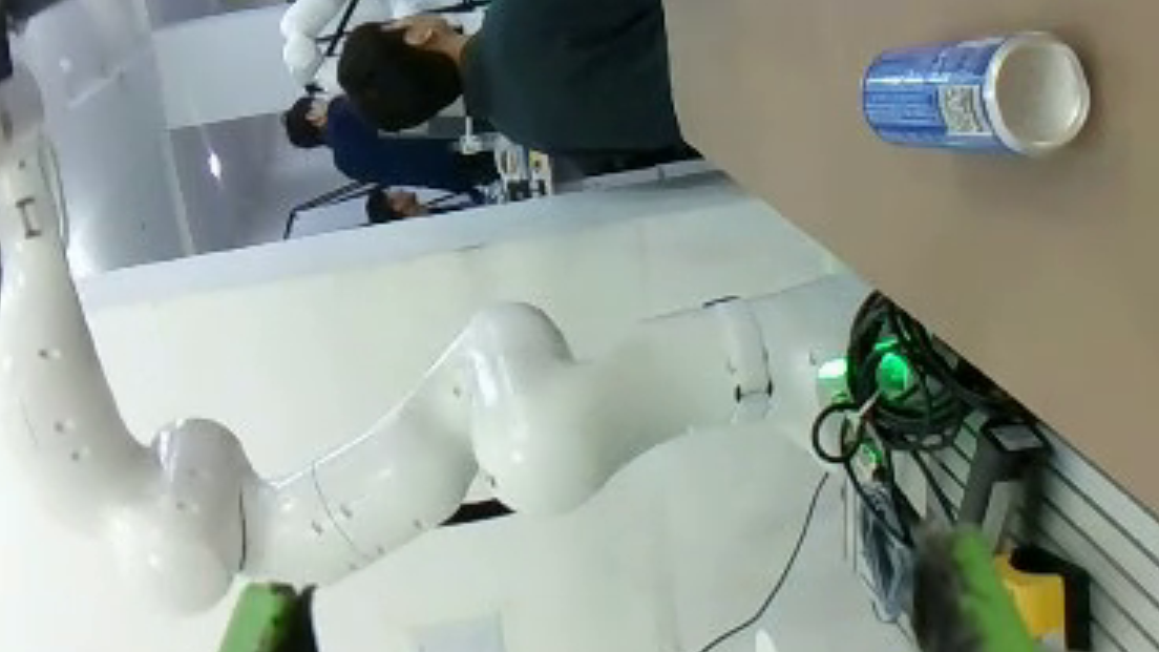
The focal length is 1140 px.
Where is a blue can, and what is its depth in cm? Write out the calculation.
Location: (981, 92)
Edges: (976, 39), (976, 152)
Span in pixels = 152 - 39 = 113 px
Physical span ≈ 4.9 cm
Depth = focal length * physical span / span in pixels = 1140 * 4.9 / 113 = 49.4 cm
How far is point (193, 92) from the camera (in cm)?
563.7
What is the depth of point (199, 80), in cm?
563.4
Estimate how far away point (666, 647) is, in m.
2.33
